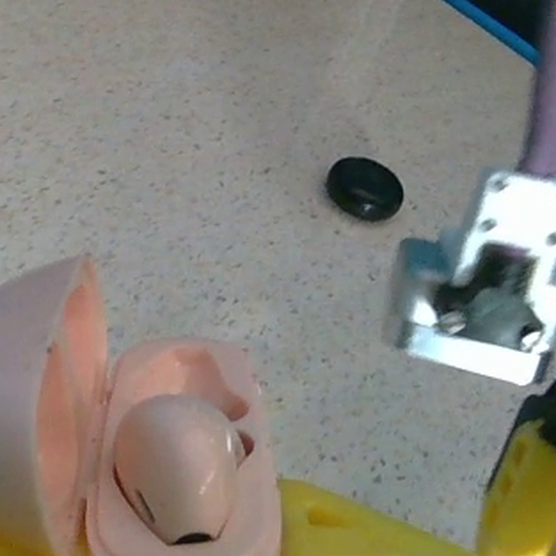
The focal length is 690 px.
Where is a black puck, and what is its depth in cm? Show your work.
Location: (365, 187)
Endpoints: (329, 171), (399, 206)
Apparent span = √((399 − 329)² + (206 − 171)²) = 78 px
Physical span ≈ 4.8 cm
Depth = focal length × physical span / apparent span = 690 × 4.8 / 78 = 42.5 cm
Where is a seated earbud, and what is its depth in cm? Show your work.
Location: (180, 452)
Endpoints: (179, 395), (179, 542)
Apparent span = 542 − 395 = 147 px
Physical span ≈ 1.5 cm
Depth = focal length × physical span / apparent span = 690 × 1.5 / 147 = 7.0 cm
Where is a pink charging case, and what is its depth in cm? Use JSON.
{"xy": [22, 407], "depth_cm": 6.2}
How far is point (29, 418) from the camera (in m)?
0.061
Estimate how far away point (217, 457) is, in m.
0.068
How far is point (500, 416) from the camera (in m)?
0.348
